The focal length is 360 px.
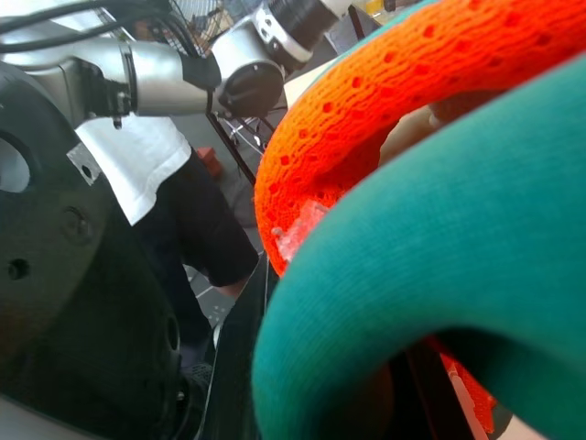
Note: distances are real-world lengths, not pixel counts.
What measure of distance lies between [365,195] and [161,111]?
0.325 meters

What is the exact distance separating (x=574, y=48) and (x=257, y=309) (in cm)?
6.7

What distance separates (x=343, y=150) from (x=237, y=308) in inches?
1.35

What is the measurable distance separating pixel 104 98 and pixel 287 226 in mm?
292

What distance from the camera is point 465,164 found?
0.144 feet

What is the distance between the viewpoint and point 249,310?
66 mm

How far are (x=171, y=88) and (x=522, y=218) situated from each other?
326 millimetres

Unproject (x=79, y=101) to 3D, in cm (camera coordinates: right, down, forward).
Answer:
(-16.3, -9.2, 28.0)

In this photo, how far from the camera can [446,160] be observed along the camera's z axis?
0.045m

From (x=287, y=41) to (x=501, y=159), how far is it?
0.305 metres

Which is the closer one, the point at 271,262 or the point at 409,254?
the point at 409,254

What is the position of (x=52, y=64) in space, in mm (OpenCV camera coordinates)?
(-169, -111, 256)

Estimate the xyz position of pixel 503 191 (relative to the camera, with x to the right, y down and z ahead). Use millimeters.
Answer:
(26, -3, 43)

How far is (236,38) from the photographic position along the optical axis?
0.321 meters

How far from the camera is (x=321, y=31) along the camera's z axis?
1.007 ft

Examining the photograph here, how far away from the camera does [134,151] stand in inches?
23.68

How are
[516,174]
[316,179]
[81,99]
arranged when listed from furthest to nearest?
[81,99], [316,179], [516,174]

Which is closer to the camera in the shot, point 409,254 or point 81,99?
point 409,254

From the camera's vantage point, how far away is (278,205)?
6.7 centimetres

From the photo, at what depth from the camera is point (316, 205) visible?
0.062m

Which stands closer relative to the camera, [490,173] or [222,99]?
[490,173]

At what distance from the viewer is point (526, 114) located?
1.64 inches

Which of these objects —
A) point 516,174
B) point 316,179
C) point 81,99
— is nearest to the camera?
point 516,174
